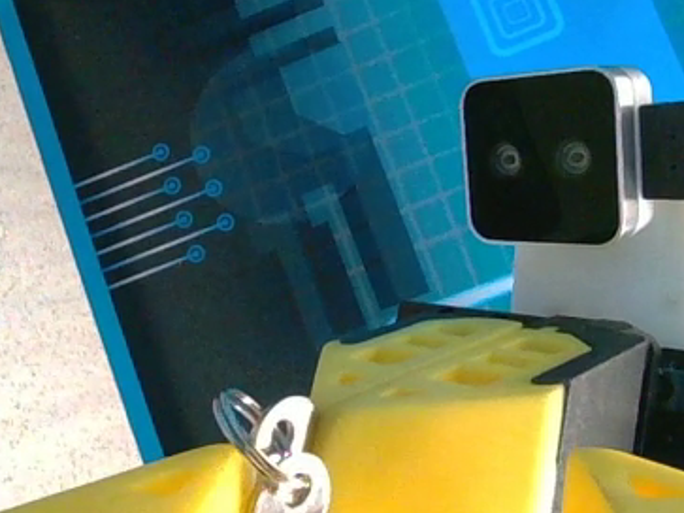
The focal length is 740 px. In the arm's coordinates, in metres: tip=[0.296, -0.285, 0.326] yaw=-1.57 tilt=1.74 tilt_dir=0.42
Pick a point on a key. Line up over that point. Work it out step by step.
Key: pixel (289, 508)
Going straight down, the gripper lands: left of the image
Gap right in the image ≈ 0.000 m
Gap up in the image ≈ 0.006 m
Image right, in the arm's axes = (cos(yaw), sin(yaw)) = (cos(-1.57), sin(-1.57)) = (0.001, -1.000)
Image up, in the arm's axes = (-sin(yaw), cos(yaw)) = (1.000, 0.001)
Move = gap right · image right + gap up · image up = 0.000 · (0.001, -1.000) + 0.006 · (1.000, 0.001) = (0.006, 0.000) m
New position = tip + move = (0.296, -0.285) + (0.006, 0.000) = (0.302, -0.285) m
Length of the move = √(0.006² + 0.000²) = 0.006 m
Lined up already (within 0.02 m)? 0.006 < 0.02, so yes
